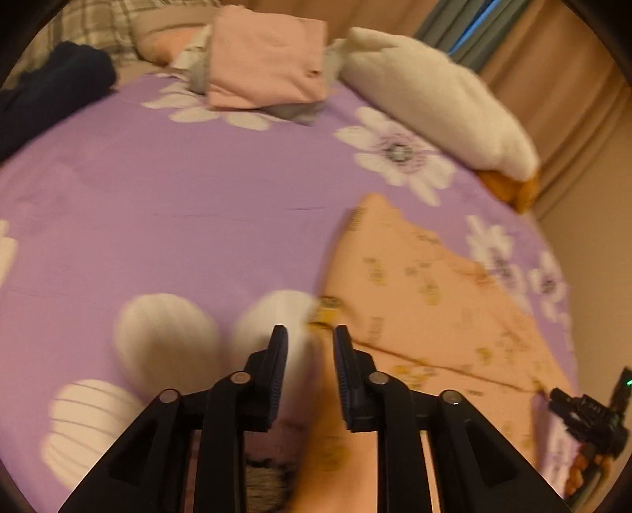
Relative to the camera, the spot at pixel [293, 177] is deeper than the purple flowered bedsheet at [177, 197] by 7.3 centimeters.
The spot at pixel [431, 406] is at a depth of 7.1 centimeters.
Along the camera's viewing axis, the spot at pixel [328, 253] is 19.8 centimeters out.
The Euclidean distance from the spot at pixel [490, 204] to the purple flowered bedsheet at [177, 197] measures 54.6 centimeters.
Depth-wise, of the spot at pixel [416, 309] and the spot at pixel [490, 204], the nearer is the spot at pixel [416, 309].
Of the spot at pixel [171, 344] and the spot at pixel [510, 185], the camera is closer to the spot at pixel [171, 344].
